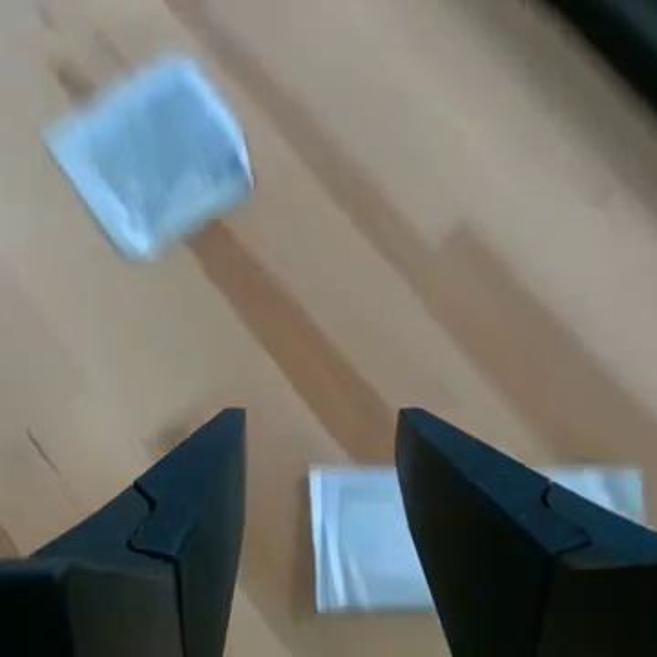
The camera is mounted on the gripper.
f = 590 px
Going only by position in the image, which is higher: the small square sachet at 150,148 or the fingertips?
The small square sachet at 150,148.

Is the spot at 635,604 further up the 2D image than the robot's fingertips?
No.

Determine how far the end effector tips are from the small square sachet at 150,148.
0.114 metres.

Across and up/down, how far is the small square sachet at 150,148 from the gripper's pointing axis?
Left: 0.049 metres, up: 0.045 metres.

